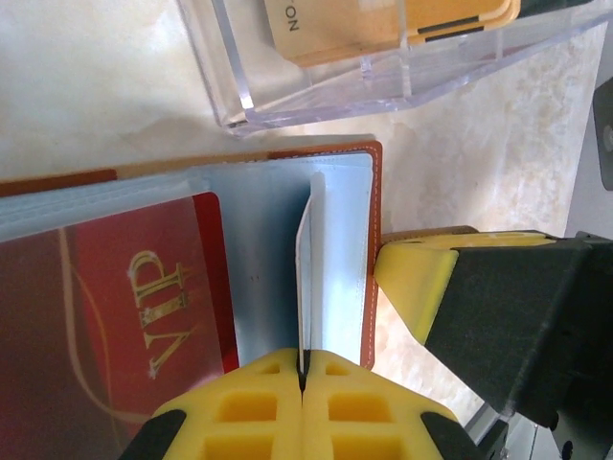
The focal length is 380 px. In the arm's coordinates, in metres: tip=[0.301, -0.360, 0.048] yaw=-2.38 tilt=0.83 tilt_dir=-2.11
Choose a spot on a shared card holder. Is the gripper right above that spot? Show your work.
Shared card holder: at (374, 220)
Spot straight below the gripper: (240, 334)
Error right in the picture ~ 0.072 m
Error up in the picture ~ 0.023 m
Picture right, in the arm's axes = (cos(yaw), sin(yaw)) = (cos(-2.38), sin(-2.38)) = (-0.724, -0.690)
Picture up, in the arm's axes = (-sin(yaw), cos(yaw)) = (0.690, -0.724)
Move = error right * picture right + error up * picture up = 0.072 * (-0.724, -0.690) + 0.023 * (0.690, -0.724) = (-0.036, -0.066) m
New position = tip + move = (0.301, -0.360) + (-0.036, -0.066) = (0.265, -0.426) m
Length of the move = sqrt((-0.036)**2 + (-0.066)**2) = 0.075 m
Lined up (within 0.02 m)? 0.075 >= 0.02, so no
